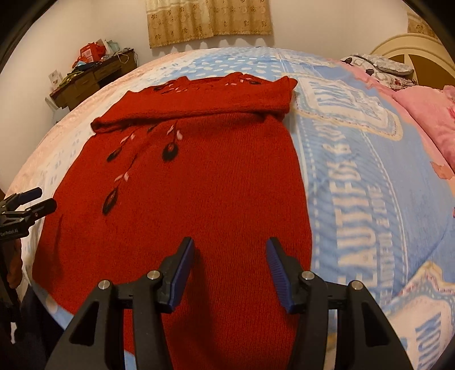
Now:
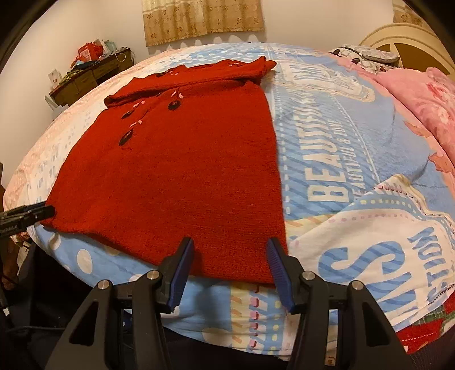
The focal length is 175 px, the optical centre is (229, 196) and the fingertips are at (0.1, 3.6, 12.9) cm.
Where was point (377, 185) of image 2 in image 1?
[406, 285]
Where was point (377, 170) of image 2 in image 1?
[409, 257]
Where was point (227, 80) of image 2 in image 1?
[240, 113]
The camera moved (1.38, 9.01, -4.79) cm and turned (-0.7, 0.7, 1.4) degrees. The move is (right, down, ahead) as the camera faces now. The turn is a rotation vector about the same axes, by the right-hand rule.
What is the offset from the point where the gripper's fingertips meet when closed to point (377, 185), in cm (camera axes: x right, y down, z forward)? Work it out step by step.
Match in image 1: (406, 285)
Lens distortion: too large to triangulate
Depth ≈ 13.6 cm
Right of the camera ≈ 15.8 cm
Down from the camera ≈ -1.1 cm
From the fingertips = (right, down, depth) - fingertips = (15.8, -1.1, 13.6) - (0.1, 3.6, 12.9) = (15.7, -4.7, 0.7) cm
Between the fingers? no
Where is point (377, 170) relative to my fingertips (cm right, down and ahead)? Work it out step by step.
Match in image 1: (409, 257)
Lens distortion: too large to triangulate
Depth ≈ 15.5 cm
Right of the camera ≈ 18.1 cm
Down from the camera ≈ -3.2 cm
From the fingertips = (right, down, depth) - fingertips = (18.1, -3.2, 15.5) - (0.1, 3.6, 12.9) = (18.0, -6.8, 2.6) cm
Between the fingers? no
